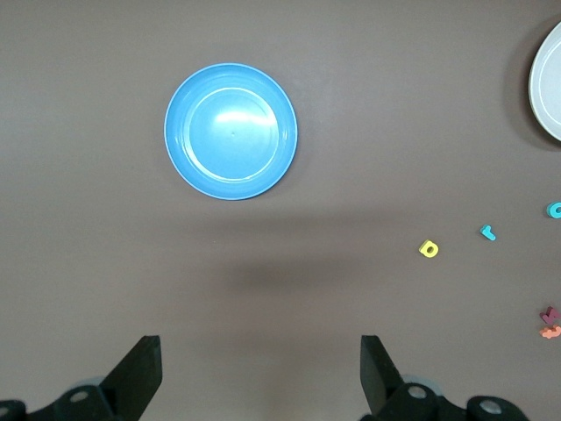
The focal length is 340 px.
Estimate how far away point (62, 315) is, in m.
0.592
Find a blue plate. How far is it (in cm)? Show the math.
Position in the image: (230, 131)
Opposite edges: (182, 83), (279, 179)
Span in the image = √((279 − 182)² + (179 − 83)²) = 136 px
Actual span ≈ 19.8 cm
Depth = focal length × actual span ÷ span in the image = 340 × 19.8 ÷ 136 = 49.5 cm
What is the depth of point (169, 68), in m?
0.512
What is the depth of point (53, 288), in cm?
58.3
